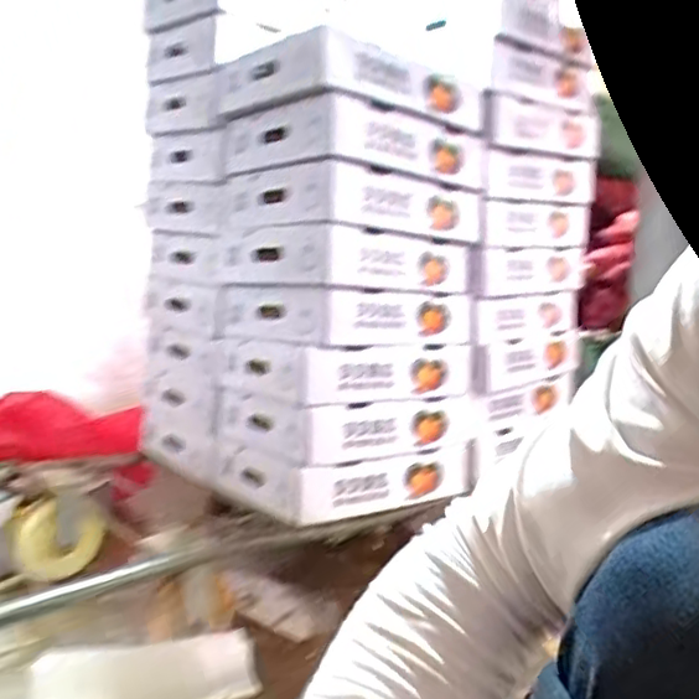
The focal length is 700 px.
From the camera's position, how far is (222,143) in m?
1.102

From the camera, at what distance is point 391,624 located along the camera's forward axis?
0.326 m

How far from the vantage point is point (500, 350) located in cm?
123.1

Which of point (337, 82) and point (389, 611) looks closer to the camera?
point (389, 611)

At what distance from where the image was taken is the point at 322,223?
965mm

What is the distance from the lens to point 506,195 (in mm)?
1210

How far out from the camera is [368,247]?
1.005 m

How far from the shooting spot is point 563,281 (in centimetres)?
137.0

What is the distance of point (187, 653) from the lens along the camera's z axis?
87.9cm

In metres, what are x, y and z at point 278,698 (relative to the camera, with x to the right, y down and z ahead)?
(-0.087, 0.425, 0.858)

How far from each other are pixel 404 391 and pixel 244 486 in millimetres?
287

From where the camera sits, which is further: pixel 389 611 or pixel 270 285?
pixel 270 285

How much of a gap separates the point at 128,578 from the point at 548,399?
2.843ft

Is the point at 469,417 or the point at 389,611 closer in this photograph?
the point at 389,611

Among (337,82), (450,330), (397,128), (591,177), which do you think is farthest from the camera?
(591,177)

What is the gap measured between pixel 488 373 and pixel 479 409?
6.5 cm

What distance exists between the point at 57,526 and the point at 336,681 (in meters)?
0.909

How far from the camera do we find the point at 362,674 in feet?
1.023

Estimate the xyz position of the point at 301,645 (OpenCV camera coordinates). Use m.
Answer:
(-0.068, 0.420, 1.000)

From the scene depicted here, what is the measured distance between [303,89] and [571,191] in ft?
1.927

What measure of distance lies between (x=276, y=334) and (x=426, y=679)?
2.485ft

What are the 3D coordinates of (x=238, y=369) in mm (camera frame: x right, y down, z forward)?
(-180, 33, 1144)

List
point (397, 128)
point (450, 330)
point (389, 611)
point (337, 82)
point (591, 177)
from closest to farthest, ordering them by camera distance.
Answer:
point (389, 611) < point (337, 82) < point (397, 128) < point (450, 330) < point (591, 177)
